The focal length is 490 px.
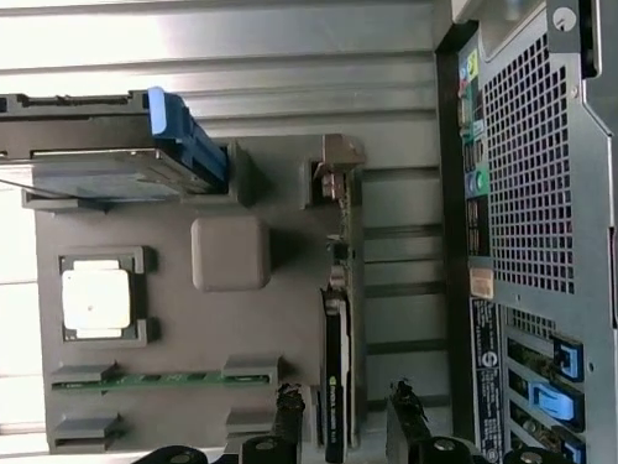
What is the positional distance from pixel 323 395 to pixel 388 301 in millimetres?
96

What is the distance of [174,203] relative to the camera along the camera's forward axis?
0.328 metres

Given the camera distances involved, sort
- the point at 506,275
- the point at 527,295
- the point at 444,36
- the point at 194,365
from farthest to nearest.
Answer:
the point at 194,365, the point at 444,36, the point at 506,275, the point at 527,295

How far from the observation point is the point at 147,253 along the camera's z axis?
326mm

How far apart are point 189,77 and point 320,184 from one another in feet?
0.403

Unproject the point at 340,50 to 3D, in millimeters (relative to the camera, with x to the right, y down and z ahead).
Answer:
(22, -124, 338)

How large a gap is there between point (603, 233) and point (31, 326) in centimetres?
34.3

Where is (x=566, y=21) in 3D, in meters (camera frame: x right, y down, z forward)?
(0.096, -0.078, 0.182)

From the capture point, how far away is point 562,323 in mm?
201

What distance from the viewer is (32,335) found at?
1.090ft

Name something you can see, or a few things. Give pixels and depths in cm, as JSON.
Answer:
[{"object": "gpu", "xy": [336, 359], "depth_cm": 25.1}]

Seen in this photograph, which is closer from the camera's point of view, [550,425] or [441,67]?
[550,425]

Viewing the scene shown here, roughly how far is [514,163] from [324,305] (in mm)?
121

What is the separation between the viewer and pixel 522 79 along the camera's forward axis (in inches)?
9.09

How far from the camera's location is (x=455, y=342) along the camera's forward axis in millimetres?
319

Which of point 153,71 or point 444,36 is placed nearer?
point 444,36

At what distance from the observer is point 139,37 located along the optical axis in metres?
0.338

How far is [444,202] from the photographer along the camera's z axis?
1.044 feet
